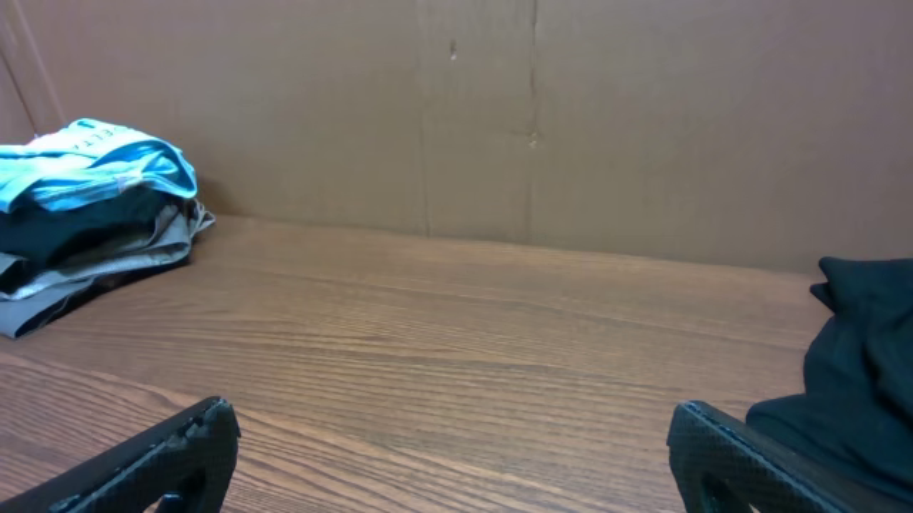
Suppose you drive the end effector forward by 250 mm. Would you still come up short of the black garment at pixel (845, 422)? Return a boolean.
false
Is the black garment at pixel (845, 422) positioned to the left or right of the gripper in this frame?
right
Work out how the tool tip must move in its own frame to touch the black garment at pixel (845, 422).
275 mm to the right; 170 mm down; 175 mm forward
